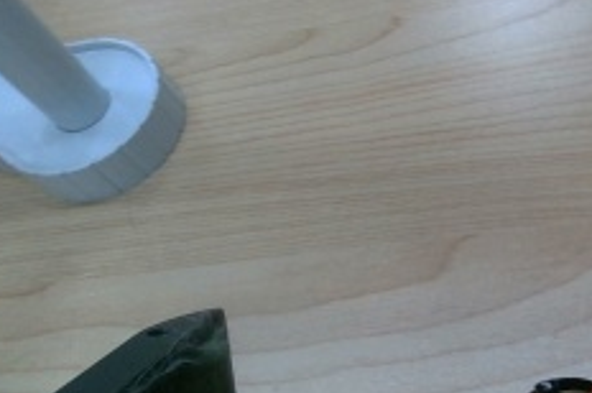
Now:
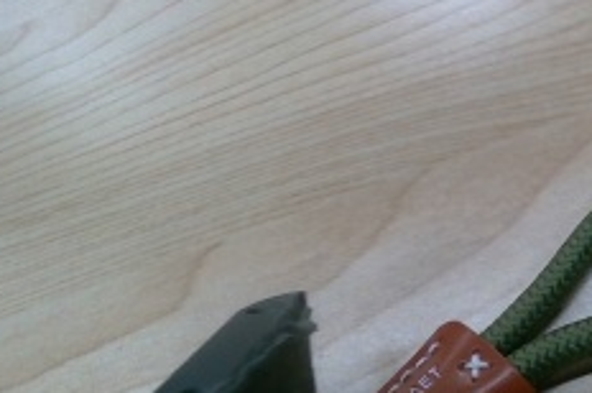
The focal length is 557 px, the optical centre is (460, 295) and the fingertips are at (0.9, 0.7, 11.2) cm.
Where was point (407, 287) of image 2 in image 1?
out of view
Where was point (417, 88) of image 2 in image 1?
out of view
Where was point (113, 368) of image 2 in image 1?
[374, 314]
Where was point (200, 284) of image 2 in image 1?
[454, 263]
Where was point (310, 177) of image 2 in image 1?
[553, 200]
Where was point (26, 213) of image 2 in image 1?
[303, 178]
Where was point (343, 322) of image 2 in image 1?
[575, 315]
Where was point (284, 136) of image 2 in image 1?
[533, 164]
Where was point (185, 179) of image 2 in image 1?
[445, 180]
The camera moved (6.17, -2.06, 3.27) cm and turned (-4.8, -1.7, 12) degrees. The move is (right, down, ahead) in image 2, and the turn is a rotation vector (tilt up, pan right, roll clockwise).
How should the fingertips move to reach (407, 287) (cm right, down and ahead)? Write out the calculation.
Same point in image 1: out of view, so can't triangulate
Depth ≈ 12.1 cm
Right of the camera = (x - centre x) * depth / focal length = (407 - 460) * 12.1 / 557 = -1.2 cm
Down from the camera = (y - centre y) * depth / focal length = (287 - 295) * 12.1 / 557 = -0.2 cm
Offset = (right, down, depth) - fingertips = (-1.2, -0.2, 12.1) - (0.9, 0.7, 11.2) = (-2.1, -0.9, 0.9) cm
Would the fingertips close on that exact spot? maybe
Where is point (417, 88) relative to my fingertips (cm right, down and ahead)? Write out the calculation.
Same point in image 1: out of view, so can't triangulate
Depth ≈ 13.6 cm
Right of the camera = (x - centre x) * depth / focal length = (417 - 460) * 13.6 / 557 = -1.0 cm
Down from the camera = (y - centre y) * depth / focal length = (88 - 295) * 13.6 / 557 = -5.1 cm
Offset = (right, down, depth) - fingertips = (-1.0, -5.1, 13.6) - (0.9, 0.7, 11.2) = (-1.9, -5.8, 2.4) cm
Would the fingertips close on that exact spot? no
